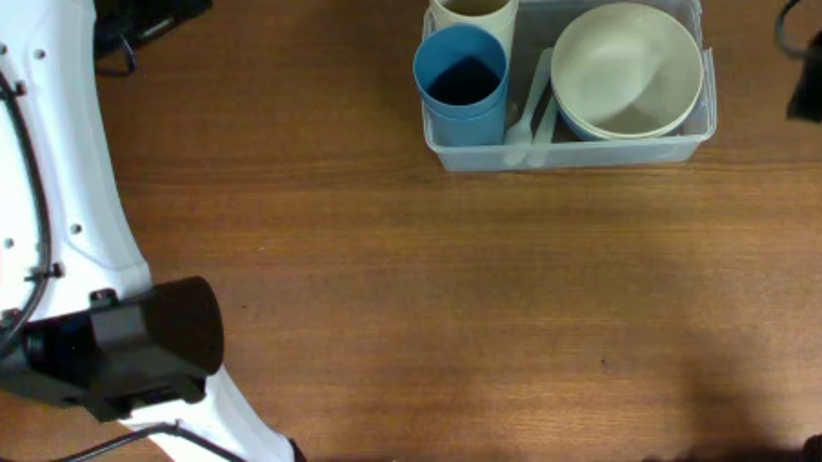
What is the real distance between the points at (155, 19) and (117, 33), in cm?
2.9
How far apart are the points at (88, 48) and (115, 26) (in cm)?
12.9
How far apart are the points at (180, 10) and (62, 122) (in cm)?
21.4
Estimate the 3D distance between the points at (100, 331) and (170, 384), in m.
0.088
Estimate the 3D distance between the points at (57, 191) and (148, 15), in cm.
22.3
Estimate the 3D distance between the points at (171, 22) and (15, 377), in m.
0.295
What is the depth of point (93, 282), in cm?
42.7
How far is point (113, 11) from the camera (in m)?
0.567
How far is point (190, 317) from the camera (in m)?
0.488
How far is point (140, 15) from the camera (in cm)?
61.4
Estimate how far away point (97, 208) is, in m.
0.442
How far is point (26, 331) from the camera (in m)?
0.459
